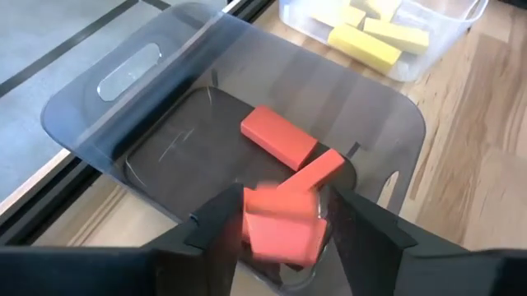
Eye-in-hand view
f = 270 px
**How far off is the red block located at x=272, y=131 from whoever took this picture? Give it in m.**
About 0.225m.

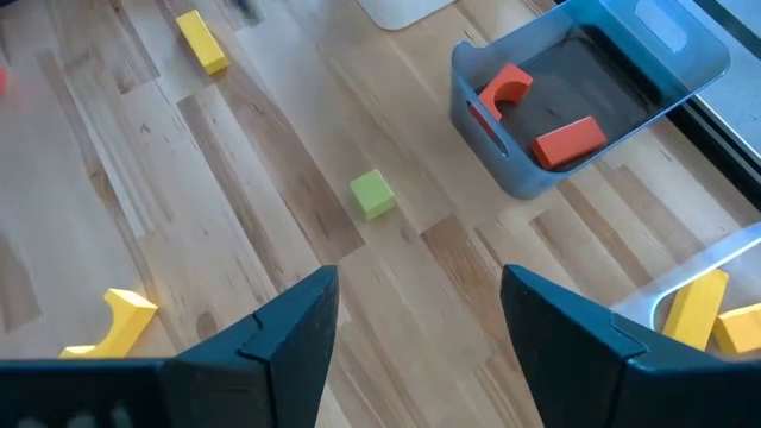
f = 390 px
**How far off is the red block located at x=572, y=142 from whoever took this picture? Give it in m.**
About 0.361m.

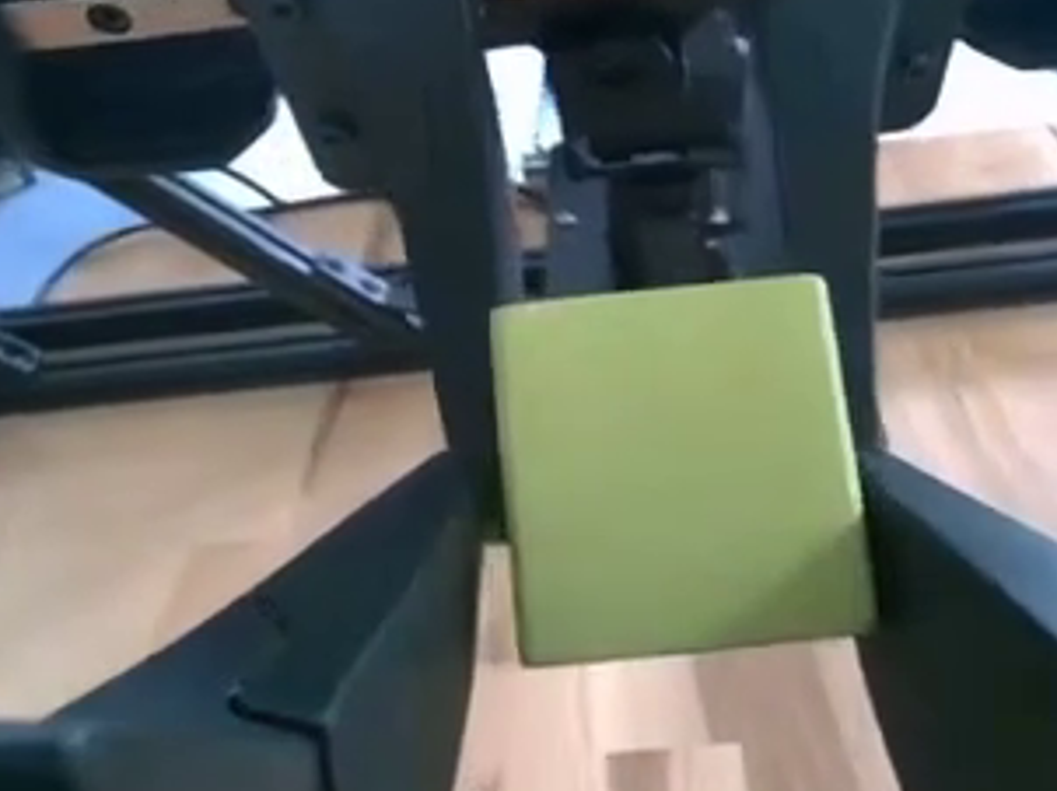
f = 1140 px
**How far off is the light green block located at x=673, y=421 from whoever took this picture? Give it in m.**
About 0.100m.

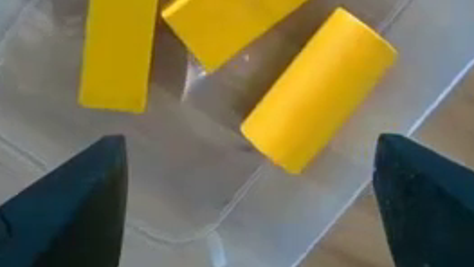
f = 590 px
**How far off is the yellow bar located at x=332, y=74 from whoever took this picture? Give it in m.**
About 0.219m.

